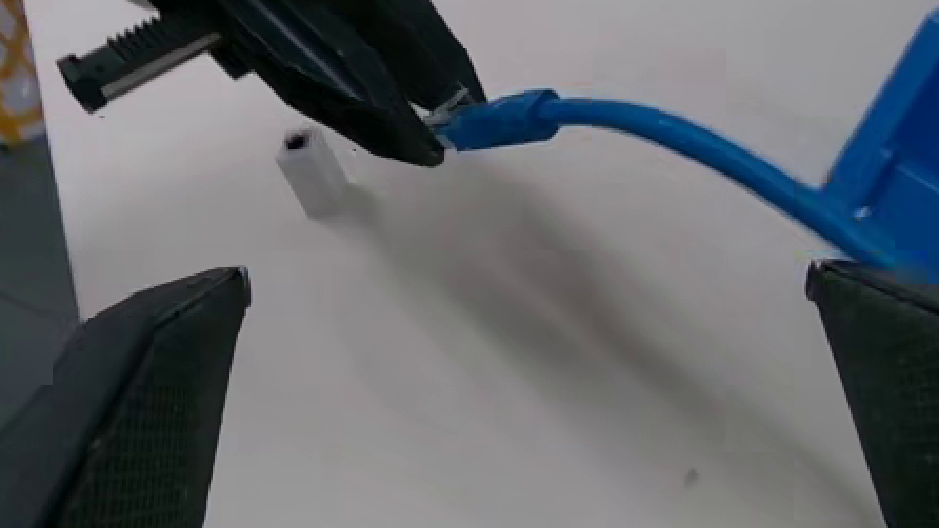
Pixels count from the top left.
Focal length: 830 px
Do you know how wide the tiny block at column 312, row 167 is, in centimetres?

I'd estimate 2.2cm.

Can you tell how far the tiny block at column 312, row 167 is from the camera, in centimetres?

Its depth is about 33.7cm.

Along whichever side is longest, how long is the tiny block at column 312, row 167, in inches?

1.6in or so.

